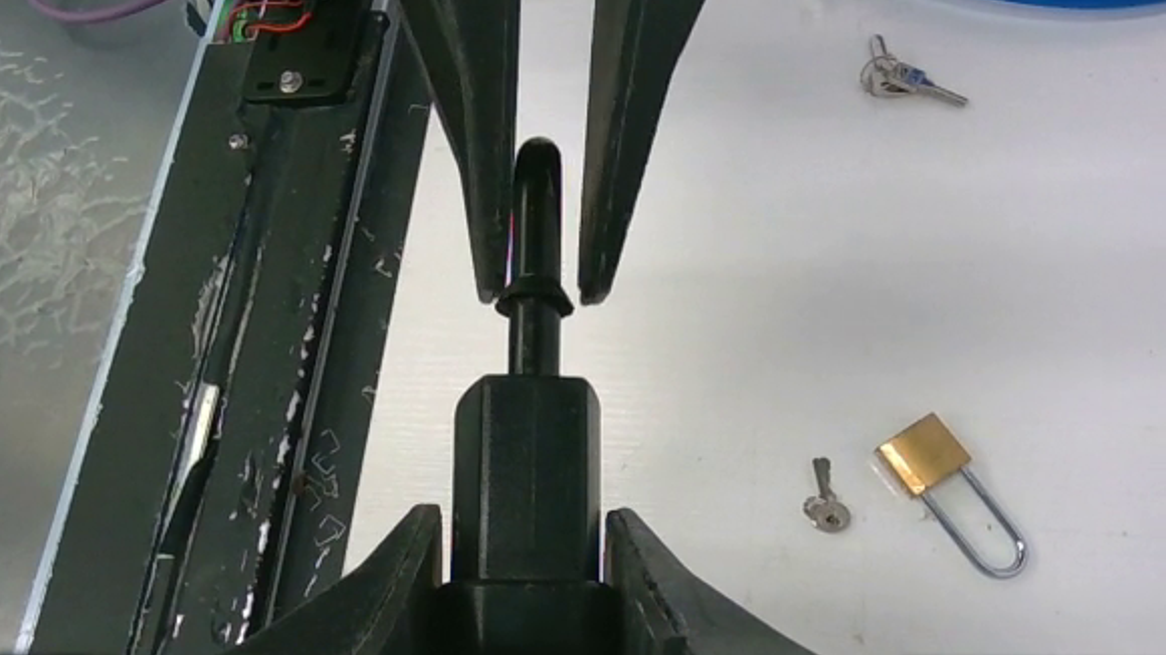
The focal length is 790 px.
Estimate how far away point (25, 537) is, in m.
0.423
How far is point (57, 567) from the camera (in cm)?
41.2
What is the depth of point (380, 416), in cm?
40.7
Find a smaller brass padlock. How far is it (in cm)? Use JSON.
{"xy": [921, 453], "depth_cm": 33.6}
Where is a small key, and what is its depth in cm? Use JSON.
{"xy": [829, 513], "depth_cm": 34.4}
